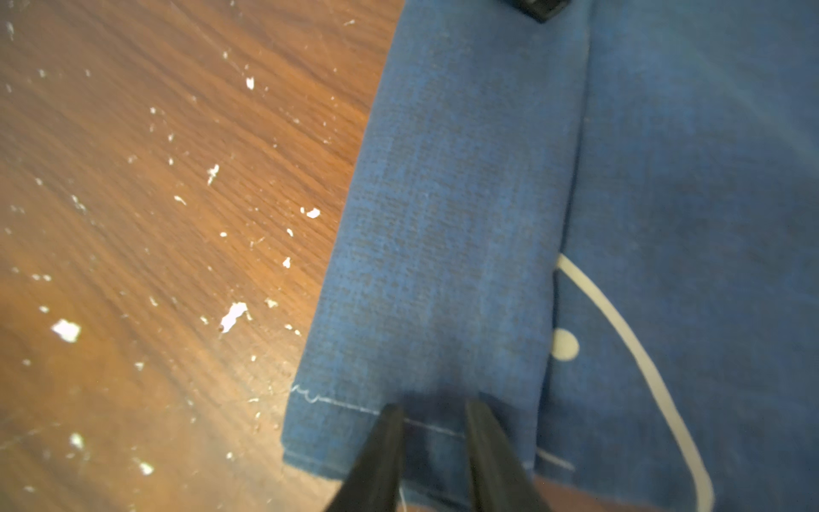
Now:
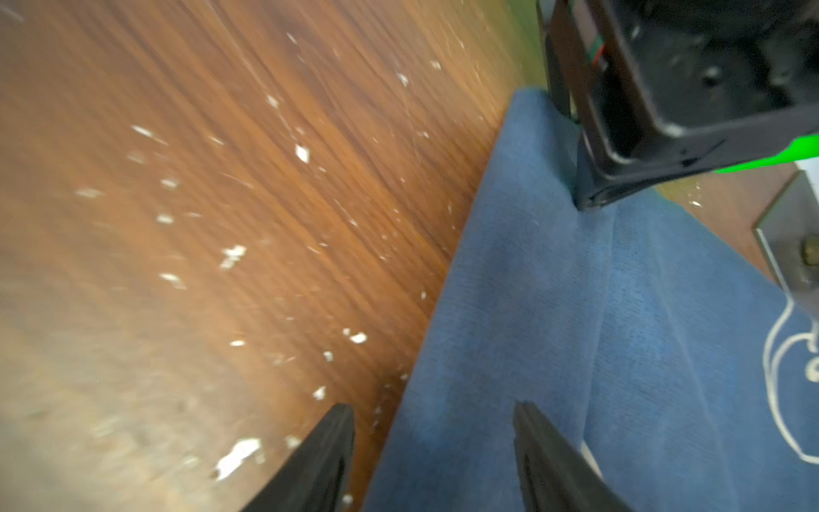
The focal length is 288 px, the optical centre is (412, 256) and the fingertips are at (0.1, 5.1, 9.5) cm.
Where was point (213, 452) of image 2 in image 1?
[218, 313]
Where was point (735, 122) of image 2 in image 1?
out of view
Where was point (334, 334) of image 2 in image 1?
[292, 214]
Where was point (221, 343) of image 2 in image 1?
[213, 236]
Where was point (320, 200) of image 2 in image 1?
[268, 112]
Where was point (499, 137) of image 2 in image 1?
out of view
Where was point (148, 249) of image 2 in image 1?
[165, 184]
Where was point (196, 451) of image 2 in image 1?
[206, 313]
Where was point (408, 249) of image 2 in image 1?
[348, 127]
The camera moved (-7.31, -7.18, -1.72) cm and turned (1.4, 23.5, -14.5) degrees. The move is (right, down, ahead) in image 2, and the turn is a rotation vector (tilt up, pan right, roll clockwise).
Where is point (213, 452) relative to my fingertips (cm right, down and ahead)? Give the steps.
Match in image 1: (218, 313)
Lens distortion: small
Corrected for the turn = (218, 313) rotated by (-1.4, -23.5, 14.5) degrees = (-58, 255)
Disparity in x = -58 - 213 = -271 px
Pixels from centre = -58 - 412 = -470 px
Depth = (focal length * move right - pixels from centre * move ahead) / disparity = (288 * (-7.31) - (-470) * (-1.72)) / (-271) = (-2105.28 - 808.4) / (-271) = -2913.68 / (-271) = 10.8 cm
Right of the camera ~ -7.5 cm
Down from the camera ~ 6.9 cm
From the fingertips = (right, down, depth) - fingertips = (-7.5, 6.9, 10.8) - (0.1, 5.1, 9.5) = (-7.6, 1.8, 1.3) cm
Between the fingers? no
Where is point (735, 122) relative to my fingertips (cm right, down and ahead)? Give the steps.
Match in image 1: out of view, so can't triangulate
Depth by eye ~ 8.0 cm
Right of the camera ~ 9.0 cm
Down from the camera ~ -3.5 cm
From the fingertips = (right, down, depth) - fingertips = (9.0, -3.5, 8.0) - (0.1, 5.1, 9.5) = (8.9, -8.6, -1.5) cm
Between the fingers? no
